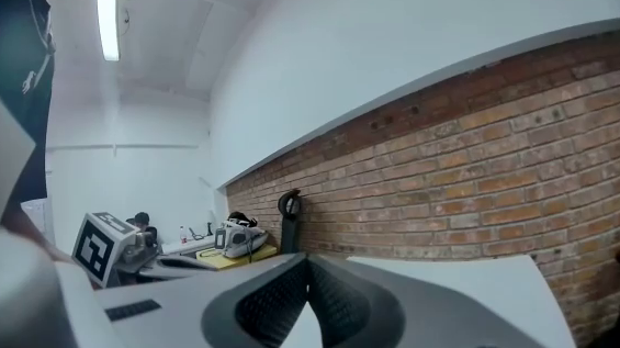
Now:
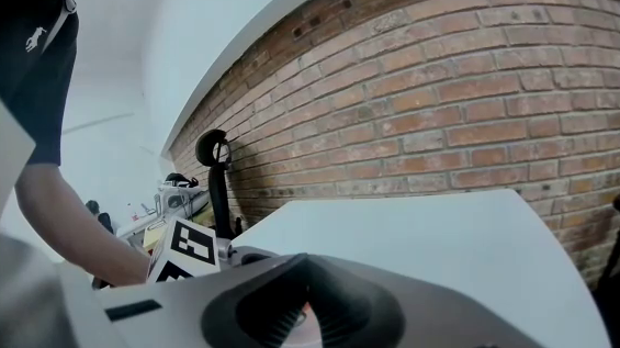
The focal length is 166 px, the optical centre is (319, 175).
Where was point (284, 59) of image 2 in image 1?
[361, 145]
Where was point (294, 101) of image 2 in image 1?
[366, 178]
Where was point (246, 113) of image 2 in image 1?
[319, 178]
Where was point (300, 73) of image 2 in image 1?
[373, 158]
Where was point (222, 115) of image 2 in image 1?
[294, 174]
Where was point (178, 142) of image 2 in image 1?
[239, 182]
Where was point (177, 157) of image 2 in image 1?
[232, 194]
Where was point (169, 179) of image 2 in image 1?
[232, 216]
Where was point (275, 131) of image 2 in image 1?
[346, 198]
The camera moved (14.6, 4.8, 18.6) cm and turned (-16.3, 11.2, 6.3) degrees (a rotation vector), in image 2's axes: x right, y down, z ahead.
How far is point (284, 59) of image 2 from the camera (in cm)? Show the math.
Same point in image 1: (361, 145)
Lens distortion: too large to triangulate
Estimated depth ~ 51.6 cm
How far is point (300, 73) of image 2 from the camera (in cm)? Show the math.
Same point in image 1: (373, 158)
Lens distortion: too large to triangulate
Estimated depth ~ 50.6 cm
